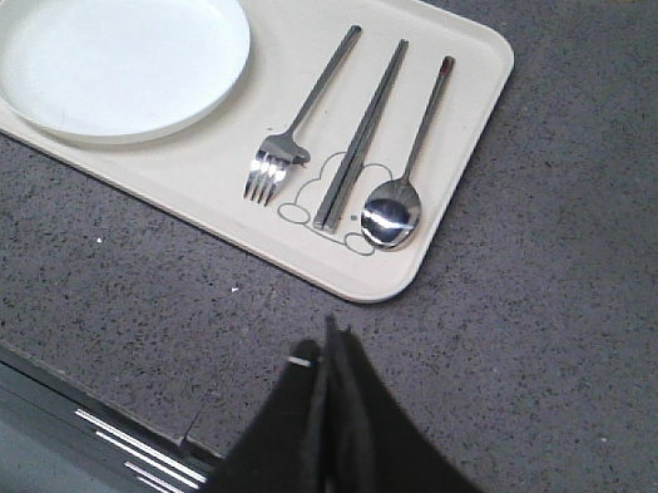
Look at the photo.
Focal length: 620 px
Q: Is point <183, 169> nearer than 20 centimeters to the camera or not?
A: no
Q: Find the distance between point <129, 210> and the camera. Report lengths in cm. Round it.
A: 39 centimeters
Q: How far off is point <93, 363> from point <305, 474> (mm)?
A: 294 millimeters
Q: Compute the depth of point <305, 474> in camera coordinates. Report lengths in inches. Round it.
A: 3 inches
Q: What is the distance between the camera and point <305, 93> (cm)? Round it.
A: 44 centimeters
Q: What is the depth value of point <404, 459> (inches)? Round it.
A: 3 inches
